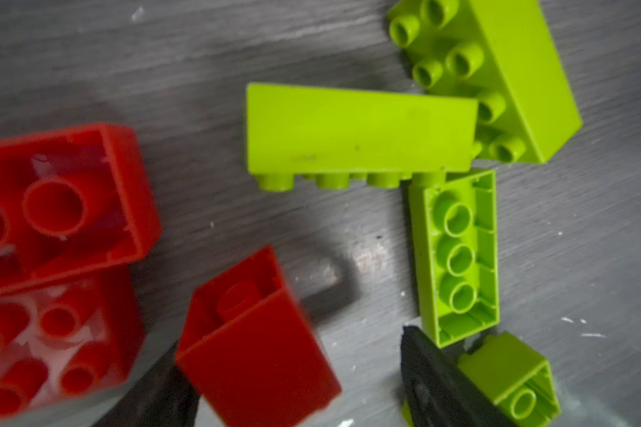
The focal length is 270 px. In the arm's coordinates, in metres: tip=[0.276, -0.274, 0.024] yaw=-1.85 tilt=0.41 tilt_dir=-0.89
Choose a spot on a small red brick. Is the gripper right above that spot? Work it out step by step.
Small red brick: pixel (259, 348)
Spot straight below the gripper: (298, 345)
Offset right in the image ≈ -0.015 m
Offset up in the image ≈ 0.016 m
Image right, in the arm's axes = (cos(yaw), sin(yaw)) = (cos(-1.85), sin(-1.85)) = (-0.276, -0.961)
Image up, in the arm's axes = (-sin(yaw), cos(yaw)) = (0.961, -0.276)
Move = offset right × image right + offset up × image up = -0.015 × (-0.276, -0.961) + 0.016 × (0.961, -0.276) = (0.020, 0.010) m
New position = tip + move = (0.276, -0.274) + (0.020, 0.010) = (0.296, -0.264) m
Distance to move = √(0.020² + 0.010²) = 0.022 m
Lined up (within 0.02 m)? 0.022 ≥ 0.02, so no
